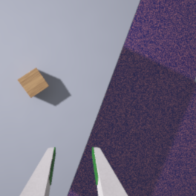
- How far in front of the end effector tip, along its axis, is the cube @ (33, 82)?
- Around 20.7 cm forward.
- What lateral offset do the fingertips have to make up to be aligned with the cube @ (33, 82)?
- Roughly 7.8 cm to the left for the cube @ (33, 82).
